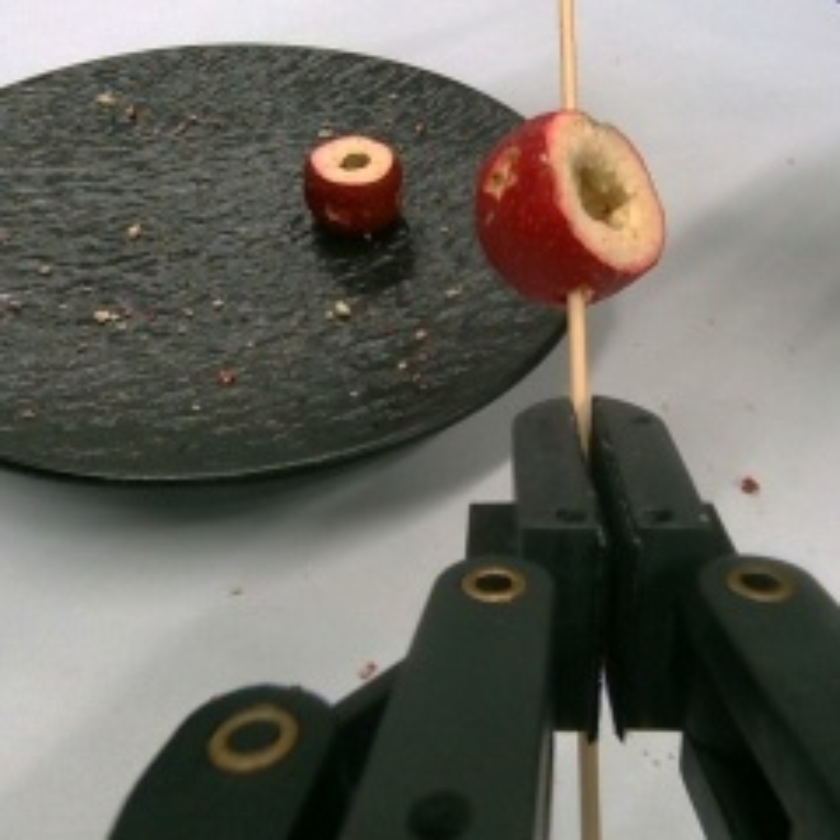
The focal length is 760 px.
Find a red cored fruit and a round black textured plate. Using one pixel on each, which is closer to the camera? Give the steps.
Red cored fruit: pixel (568, 215), depth ~ 9.1 cm
Round black textured plate: pixel (92, 306), depth ~ 20.3 cm
Comparison: 9.1 < 20.3
Closer to the camera: red cored fruit
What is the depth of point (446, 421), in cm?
17.2
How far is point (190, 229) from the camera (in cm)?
23.1
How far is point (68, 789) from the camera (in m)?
0.136
